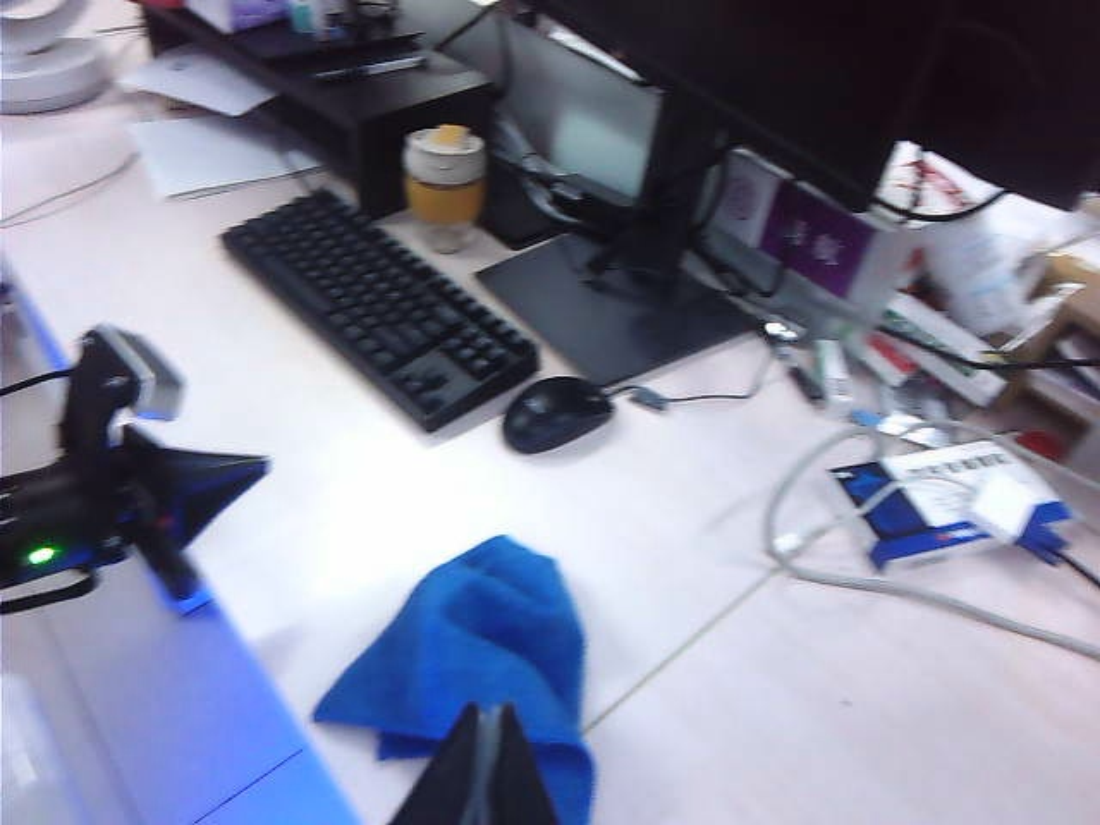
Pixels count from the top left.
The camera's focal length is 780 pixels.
Lit by the same flash from equal distance, which of the black mouse or the keyboard at pixel column 430, row 344 would block more of the light?
the keyboard
If each were laid down on its own shelf, which would need the shorter shelf, the keyboard at pixel column 430, row 344 or the black mouse?
the black mouse
